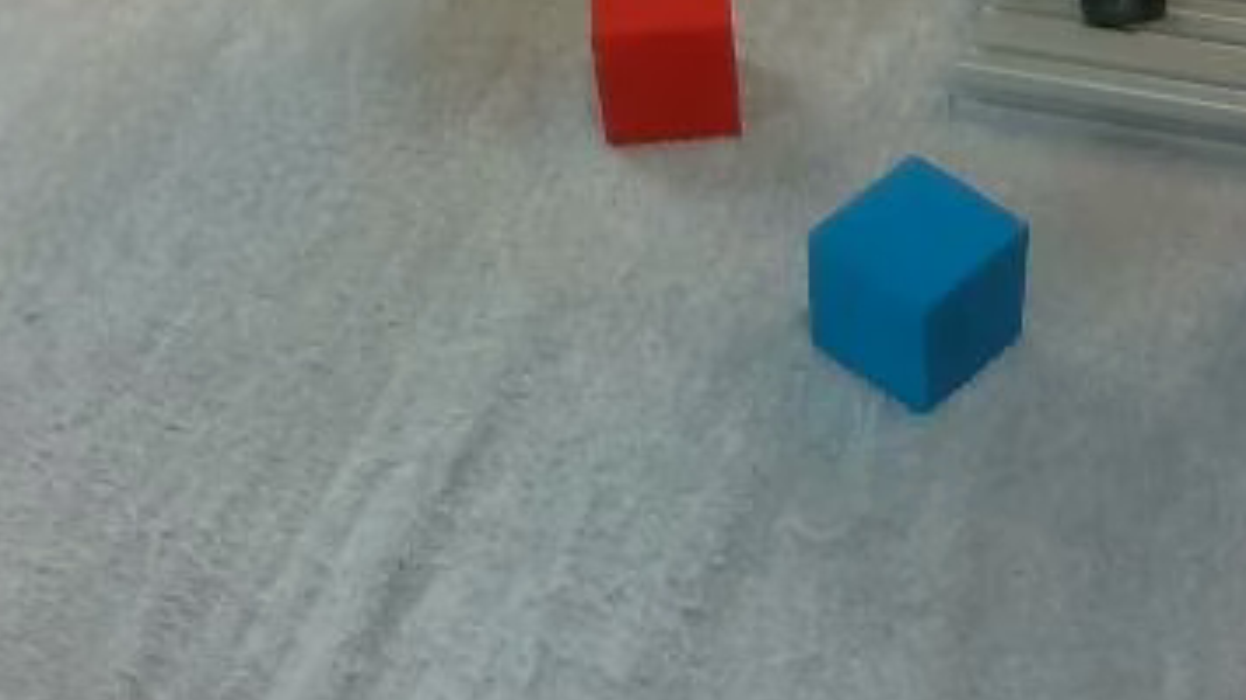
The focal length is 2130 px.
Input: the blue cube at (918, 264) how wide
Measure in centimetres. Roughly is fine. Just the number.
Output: 5
